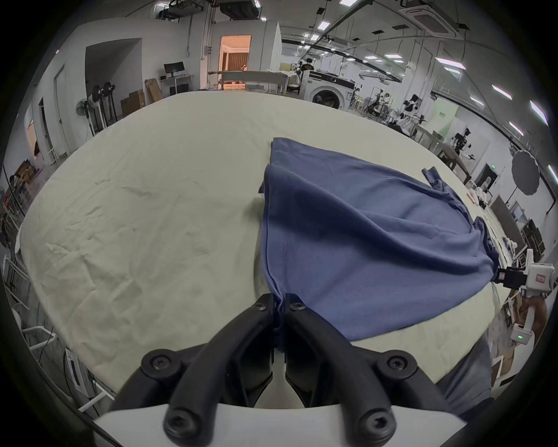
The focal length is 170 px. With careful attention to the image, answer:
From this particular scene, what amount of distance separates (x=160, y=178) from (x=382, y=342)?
1.069 feet

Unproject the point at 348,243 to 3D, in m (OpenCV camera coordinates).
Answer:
(0.078, 0.022, 0.173)

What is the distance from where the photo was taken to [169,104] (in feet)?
1.621

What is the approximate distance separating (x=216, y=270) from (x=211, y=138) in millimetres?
252

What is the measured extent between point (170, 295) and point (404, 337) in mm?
238

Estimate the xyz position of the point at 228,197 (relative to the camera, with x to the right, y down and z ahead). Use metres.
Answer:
(-0.056, -0.030, 0.176)

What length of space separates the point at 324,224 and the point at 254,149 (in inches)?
6.82

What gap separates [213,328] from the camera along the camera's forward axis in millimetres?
101

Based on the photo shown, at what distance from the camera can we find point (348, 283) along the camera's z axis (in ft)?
0.498

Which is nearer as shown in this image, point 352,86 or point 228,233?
point 228,233

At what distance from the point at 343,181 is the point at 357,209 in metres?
0.056

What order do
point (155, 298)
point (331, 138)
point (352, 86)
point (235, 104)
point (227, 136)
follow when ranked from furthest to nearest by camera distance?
point (352, 86) > point (235, 104) > point (331, 138) > point (227, 136) > point (155, 298)

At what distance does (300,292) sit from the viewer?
137mm

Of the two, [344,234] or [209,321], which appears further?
[344,234]

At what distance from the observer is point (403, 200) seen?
0.243 meters

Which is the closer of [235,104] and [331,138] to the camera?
[331,138]

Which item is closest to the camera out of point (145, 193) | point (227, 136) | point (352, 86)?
point (145, 193)

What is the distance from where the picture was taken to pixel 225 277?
126 mm

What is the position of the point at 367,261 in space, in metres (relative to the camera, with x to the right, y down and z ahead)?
(0.101, 0.043, 0.169)

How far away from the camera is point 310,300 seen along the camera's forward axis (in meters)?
0.135

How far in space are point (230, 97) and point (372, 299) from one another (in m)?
0.877

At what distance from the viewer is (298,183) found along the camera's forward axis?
0.169m

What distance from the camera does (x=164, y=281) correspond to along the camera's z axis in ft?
0.365
